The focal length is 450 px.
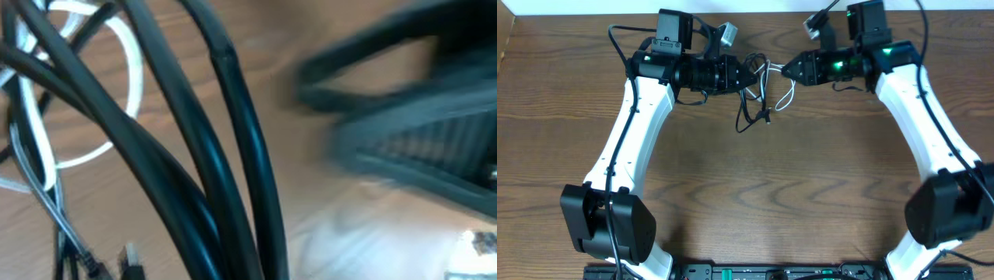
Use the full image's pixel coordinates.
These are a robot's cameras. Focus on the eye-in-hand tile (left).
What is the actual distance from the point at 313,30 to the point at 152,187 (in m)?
0.521

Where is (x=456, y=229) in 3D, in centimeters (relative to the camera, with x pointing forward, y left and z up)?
(86.4, -41.9, -17.8)

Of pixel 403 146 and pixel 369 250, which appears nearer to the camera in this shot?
pixel 403 146

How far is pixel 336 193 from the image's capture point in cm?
55.9

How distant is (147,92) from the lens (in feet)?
1.222

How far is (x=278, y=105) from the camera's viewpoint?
1.624 feet

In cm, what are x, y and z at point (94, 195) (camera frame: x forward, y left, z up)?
(32.9, 11.2, -4.1)

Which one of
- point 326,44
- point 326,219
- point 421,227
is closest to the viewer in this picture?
point 326,219

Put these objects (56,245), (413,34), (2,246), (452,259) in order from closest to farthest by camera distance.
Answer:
(413,34), (2,246), (56,245), (452,259)

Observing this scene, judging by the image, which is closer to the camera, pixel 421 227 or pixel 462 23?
pixel 462 23

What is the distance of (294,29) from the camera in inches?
21.00

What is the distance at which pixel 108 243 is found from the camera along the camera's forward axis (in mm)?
332

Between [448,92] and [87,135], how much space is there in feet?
0.888

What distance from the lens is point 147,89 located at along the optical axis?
373 mm

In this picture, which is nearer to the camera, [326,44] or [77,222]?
[77,222]

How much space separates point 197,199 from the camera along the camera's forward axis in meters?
0.074

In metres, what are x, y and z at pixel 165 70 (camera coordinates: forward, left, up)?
(0.081, 0.015, 0.013)

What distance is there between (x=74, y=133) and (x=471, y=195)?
10.59 inches

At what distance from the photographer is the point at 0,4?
0.299 m

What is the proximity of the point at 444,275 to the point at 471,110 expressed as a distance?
77.5 centimetres

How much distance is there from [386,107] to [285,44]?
40.1cm

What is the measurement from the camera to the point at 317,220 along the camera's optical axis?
1.716 ft

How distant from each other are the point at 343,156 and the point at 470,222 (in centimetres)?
92.4
